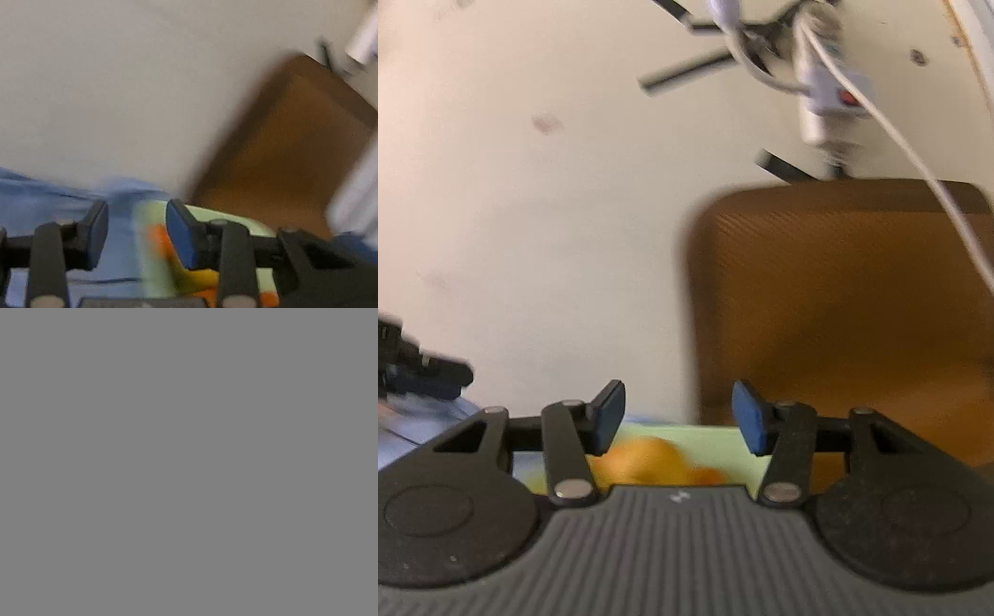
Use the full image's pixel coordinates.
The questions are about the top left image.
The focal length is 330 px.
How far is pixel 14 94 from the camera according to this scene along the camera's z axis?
276 mm

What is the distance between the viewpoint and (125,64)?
1.007 ft

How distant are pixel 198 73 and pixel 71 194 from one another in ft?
0.65

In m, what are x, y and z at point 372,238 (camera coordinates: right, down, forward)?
(0.383, 0.176, 0.578)

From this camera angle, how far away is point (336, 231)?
65.5 cm

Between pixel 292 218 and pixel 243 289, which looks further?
pixel 292 218

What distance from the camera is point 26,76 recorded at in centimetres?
27.1

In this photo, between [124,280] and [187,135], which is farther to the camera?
[187,135]

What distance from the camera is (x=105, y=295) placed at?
0.27m

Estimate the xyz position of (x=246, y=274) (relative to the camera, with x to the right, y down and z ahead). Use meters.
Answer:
(0.015, 0.030, 0.075)

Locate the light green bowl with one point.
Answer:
[151, 273]

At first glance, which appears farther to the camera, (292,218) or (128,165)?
(292,218)

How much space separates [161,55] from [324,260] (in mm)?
276

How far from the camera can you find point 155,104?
1.138ft

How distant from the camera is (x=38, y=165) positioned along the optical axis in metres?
0.33

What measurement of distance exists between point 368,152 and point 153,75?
0.52 m

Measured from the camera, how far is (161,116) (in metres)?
0.36

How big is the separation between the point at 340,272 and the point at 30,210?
305 mm
